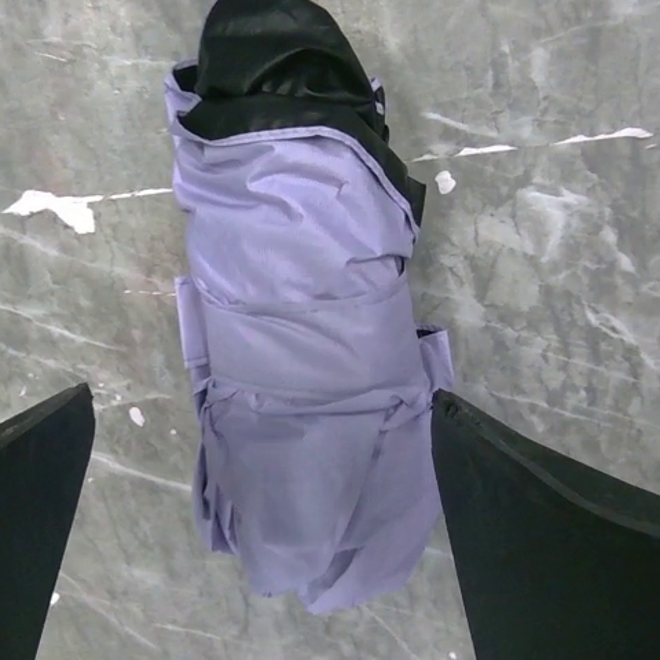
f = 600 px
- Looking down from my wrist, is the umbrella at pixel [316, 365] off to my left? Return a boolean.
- False
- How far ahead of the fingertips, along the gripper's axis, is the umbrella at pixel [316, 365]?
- ~1.1 cm
